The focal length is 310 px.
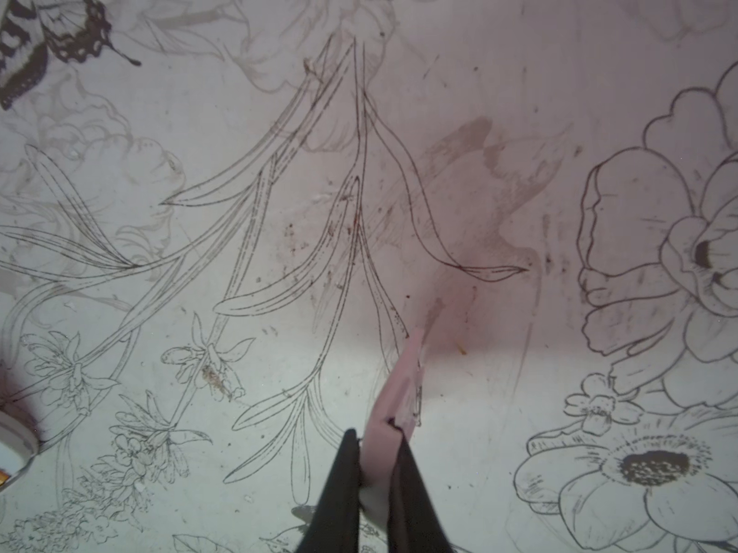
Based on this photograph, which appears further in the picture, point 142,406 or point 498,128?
point 142,406

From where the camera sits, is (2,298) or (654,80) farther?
(2,298)

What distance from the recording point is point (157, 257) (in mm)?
131

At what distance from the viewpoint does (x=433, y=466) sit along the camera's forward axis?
133mm

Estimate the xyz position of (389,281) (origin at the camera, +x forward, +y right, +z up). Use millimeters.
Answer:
(118, 8, -2)

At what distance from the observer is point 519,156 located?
0.333 ft

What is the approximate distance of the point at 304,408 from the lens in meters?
0.14

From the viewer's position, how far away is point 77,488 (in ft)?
0.56

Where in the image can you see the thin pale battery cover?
[399,383]

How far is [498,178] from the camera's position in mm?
104

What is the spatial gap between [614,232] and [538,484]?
0.10 metres

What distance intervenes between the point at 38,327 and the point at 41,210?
5.4 centimetres

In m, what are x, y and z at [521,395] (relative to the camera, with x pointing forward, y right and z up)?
(0.120, 0.059, -0.043)

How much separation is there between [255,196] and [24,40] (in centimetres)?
10.6

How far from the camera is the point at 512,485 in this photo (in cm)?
12.9

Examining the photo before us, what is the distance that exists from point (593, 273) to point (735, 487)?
94 millimetres

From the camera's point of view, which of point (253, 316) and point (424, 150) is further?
point (253, 316)

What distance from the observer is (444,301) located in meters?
0.12
